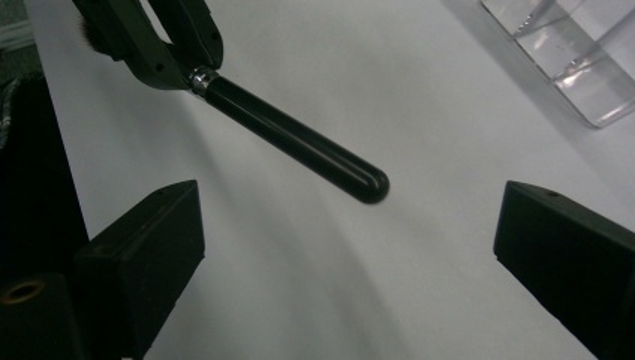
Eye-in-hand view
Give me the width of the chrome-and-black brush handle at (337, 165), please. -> 1.1 cm
